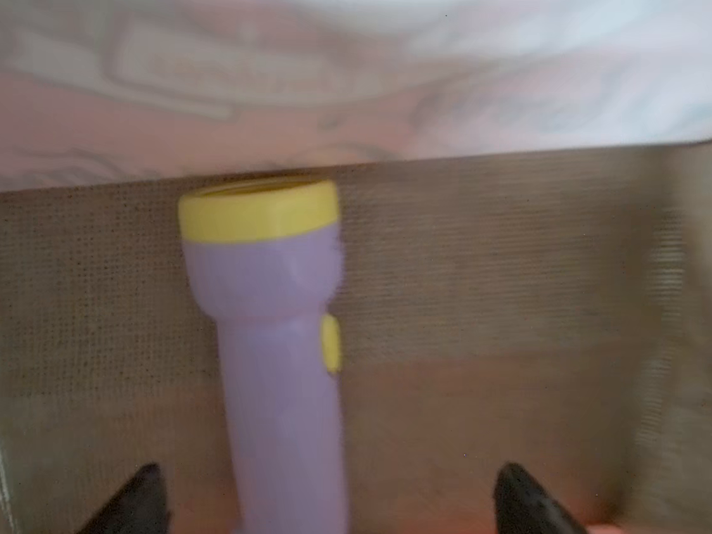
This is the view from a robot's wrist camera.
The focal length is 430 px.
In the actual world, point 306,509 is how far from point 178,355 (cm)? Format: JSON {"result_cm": 6.6}
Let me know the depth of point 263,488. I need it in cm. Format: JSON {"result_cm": 14.4}
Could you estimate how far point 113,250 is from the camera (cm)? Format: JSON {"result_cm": 14.2}
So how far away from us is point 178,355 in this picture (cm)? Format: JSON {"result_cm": 15.3}
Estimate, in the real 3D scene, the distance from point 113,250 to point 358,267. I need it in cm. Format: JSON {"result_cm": 8.6}
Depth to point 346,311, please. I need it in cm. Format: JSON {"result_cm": 15.9}
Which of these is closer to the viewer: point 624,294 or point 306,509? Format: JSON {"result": "point 306,509"}
